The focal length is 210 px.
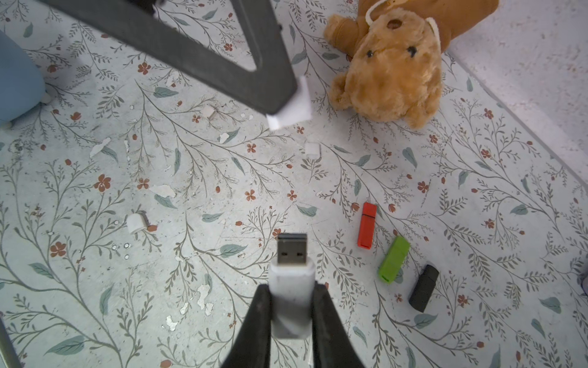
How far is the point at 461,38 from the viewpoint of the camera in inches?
15.43

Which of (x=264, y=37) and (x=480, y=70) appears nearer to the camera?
(x=264, y=37)

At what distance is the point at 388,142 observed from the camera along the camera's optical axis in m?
0.316

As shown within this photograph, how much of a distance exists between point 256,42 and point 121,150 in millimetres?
288

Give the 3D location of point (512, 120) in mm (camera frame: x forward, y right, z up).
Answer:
(358, 387, 98)

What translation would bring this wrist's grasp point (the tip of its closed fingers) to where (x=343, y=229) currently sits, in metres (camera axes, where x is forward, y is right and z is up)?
(0.177, 0.069, -0.010)

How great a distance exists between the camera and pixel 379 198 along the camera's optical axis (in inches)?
11.42

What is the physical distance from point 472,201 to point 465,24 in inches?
9.00

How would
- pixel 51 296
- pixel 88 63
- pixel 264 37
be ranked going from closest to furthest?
pixel 264 37 → pixel 51 296 → pixel 88 63

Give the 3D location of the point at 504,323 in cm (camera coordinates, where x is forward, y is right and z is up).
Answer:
(26.5, 27.6, -17.2)

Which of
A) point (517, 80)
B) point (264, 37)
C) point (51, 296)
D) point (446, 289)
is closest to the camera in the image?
point (264, 37)

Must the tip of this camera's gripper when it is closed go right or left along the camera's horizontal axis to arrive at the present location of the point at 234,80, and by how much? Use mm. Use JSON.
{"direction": "left", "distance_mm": 19}

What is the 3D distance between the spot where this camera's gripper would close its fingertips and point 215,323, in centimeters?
18.4

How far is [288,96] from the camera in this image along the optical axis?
0.241ft

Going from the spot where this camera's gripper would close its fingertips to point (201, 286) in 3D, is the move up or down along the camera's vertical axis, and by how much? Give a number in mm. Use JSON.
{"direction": "down", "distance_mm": 62}

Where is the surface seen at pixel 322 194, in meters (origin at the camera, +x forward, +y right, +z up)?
(0.282, 0.042, -0.018)

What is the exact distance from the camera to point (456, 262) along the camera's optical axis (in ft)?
0.914

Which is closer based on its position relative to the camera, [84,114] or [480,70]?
[84,114]

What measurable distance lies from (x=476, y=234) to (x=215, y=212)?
36.4 cm

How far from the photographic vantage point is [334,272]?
25.7cm

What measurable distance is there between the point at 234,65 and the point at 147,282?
0.849ft

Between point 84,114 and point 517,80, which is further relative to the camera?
point 517,80

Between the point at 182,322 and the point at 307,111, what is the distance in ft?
0.837

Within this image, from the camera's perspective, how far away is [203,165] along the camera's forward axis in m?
0.272

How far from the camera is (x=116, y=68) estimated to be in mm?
294

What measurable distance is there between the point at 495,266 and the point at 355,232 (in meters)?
0.203

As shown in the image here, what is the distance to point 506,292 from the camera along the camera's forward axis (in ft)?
0.905
